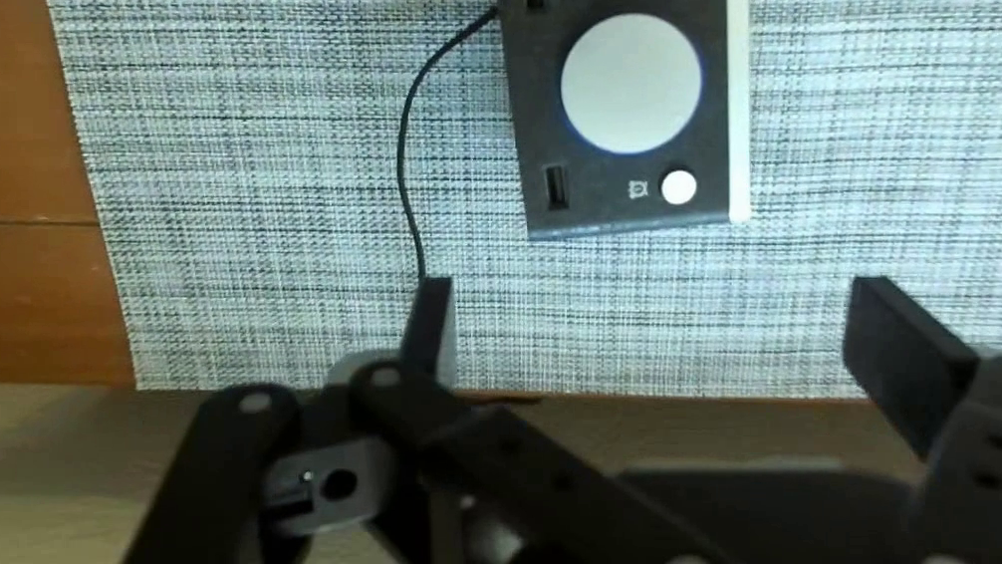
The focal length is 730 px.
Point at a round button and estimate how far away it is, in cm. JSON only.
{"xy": [632, 67], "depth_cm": 19.6}
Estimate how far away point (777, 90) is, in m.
0.27
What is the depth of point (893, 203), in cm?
28.2
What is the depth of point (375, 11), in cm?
26.1
